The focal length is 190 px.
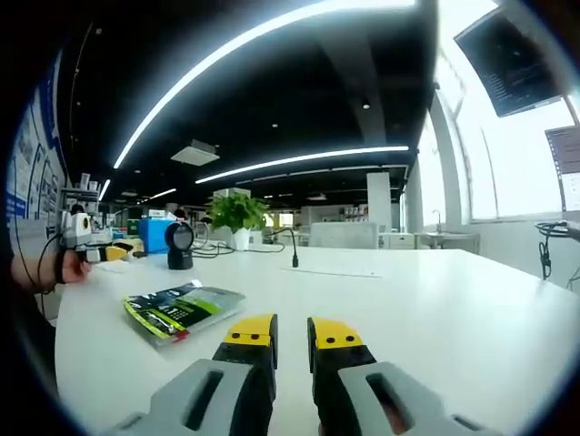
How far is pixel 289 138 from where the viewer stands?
3735 millimetres

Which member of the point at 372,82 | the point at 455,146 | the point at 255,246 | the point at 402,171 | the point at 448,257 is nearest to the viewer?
the point at 448,257

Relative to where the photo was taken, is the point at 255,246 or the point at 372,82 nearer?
the point at 255,246

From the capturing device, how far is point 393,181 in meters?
5.21

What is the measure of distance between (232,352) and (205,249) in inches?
37.21

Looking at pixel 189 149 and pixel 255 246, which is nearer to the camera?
pixel 255 246

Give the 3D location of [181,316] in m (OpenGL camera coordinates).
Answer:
(-0.128, -0.112, -0.176)

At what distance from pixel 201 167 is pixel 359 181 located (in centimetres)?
445.3

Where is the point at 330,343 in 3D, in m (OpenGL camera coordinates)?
(0.017, -0.056, -0.072)

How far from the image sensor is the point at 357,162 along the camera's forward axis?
4.60 metres

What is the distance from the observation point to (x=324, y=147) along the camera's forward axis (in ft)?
13.06

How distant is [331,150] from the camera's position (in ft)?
13.40

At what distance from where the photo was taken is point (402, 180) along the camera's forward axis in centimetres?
512.3

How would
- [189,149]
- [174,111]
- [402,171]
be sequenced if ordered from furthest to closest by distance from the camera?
1. [402,171]
2. [189,149]
3. [174,111]

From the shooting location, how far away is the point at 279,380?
118mm

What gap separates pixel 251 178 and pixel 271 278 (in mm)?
5163

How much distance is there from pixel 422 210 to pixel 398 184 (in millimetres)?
1980

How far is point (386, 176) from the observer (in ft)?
16.07

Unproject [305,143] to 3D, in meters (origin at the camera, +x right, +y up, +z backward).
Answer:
(0.306, 1.593, -3.897)

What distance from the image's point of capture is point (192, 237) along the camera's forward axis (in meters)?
0.53

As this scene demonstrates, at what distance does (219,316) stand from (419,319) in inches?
10.65

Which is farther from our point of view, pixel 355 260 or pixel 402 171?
pixel 402 171

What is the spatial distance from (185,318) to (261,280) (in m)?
0.26
